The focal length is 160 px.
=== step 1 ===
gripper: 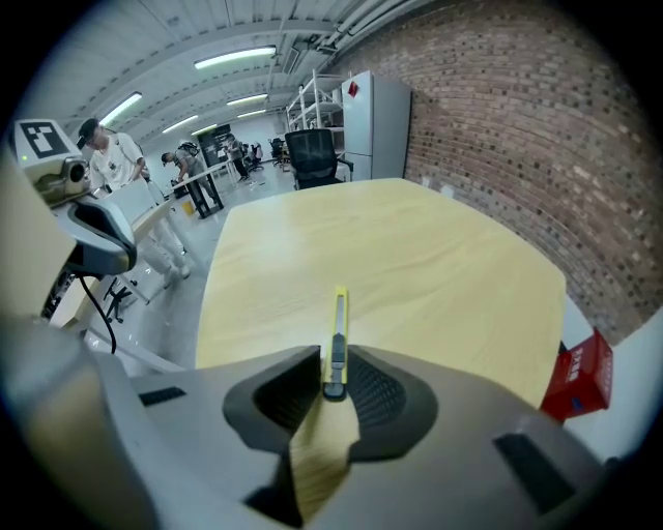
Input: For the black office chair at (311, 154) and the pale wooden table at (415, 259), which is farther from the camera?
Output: black office chair
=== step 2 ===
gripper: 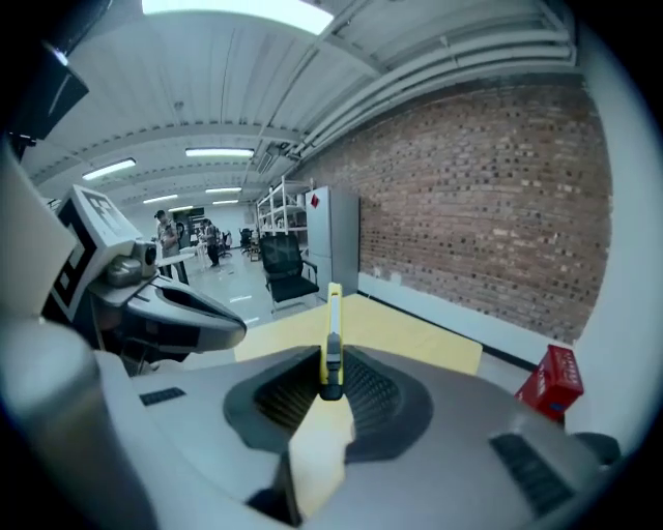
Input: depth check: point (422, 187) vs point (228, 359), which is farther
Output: point (422, 187)
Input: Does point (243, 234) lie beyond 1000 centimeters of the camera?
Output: no
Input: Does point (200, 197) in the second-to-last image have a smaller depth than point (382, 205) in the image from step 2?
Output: no
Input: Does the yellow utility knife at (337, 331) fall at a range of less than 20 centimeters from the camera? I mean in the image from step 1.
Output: yes
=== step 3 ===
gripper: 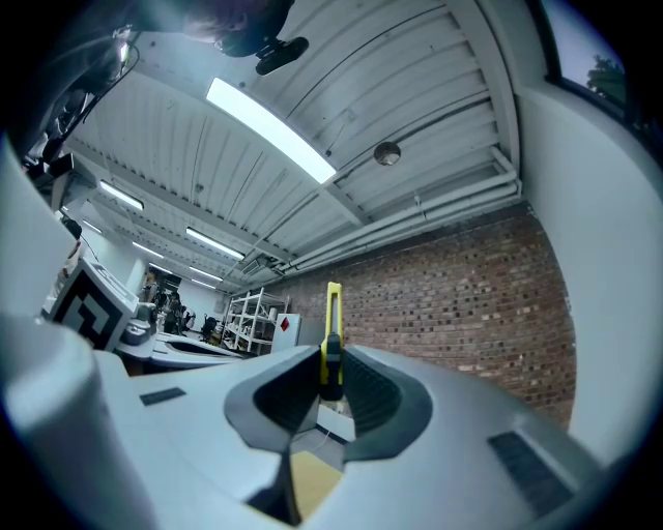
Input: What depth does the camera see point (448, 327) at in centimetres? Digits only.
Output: 116.6
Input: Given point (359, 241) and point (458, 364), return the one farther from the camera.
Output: point (359, 241)
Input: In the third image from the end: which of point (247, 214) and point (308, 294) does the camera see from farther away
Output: point (247, 214)
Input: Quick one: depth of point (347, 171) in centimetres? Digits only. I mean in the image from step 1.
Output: 178.0
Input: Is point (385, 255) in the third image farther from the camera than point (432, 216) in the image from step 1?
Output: yes
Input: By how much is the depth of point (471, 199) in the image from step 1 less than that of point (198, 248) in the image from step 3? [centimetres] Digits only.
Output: 220.5
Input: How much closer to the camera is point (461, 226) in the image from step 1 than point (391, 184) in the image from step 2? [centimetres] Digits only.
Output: 135.7
